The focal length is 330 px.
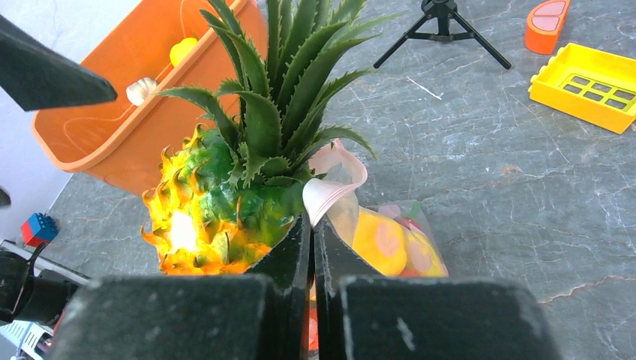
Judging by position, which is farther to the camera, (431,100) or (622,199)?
(431,100)

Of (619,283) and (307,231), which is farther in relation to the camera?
(619,283)

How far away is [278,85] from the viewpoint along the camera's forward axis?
0.436ft

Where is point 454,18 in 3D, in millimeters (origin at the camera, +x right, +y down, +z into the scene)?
(185, -218, 431)

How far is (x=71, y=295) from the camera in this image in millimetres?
508

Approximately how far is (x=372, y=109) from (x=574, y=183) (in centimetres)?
25.8

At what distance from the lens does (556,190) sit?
0.33m

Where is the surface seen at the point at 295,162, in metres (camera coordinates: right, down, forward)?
(-0.010, -0.009, 0.155)

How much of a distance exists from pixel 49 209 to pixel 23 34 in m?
0.65

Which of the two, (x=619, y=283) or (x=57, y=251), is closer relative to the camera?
(x=619, y=283)

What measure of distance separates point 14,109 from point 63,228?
28.9cm

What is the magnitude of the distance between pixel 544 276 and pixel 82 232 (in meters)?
0.72

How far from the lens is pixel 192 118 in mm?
464

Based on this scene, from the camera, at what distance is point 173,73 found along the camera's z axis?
410 mm

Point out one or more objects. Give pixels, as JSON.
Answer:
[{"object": "pink zipper", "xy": [334, 180]}]

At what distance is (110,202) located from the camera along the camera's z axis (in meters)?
0.61

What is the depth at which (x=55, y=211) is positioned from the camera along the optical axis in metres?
0.67

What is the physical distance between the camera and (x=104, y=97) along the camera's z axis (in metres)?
0.21
